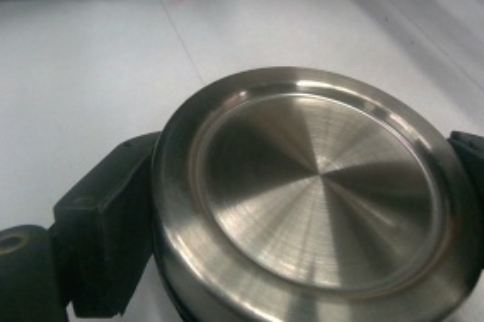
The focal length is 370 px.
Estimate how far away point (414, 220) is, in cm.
7.2
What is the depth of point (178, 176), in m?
0.072
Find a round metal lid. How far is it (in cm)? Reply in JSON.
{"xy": [319, 241], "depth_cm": 6.8}
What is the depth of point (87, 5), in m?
0.162
